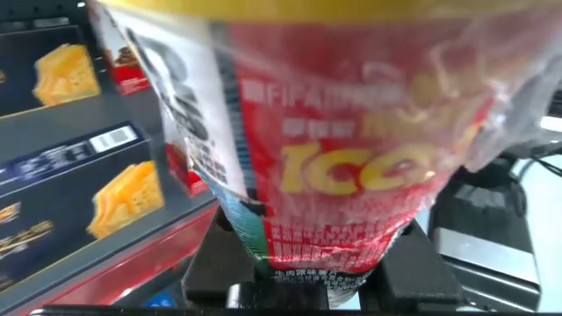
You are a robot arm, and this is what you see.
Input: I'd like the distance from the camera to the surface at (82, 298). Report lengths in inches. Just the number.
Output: 10.2
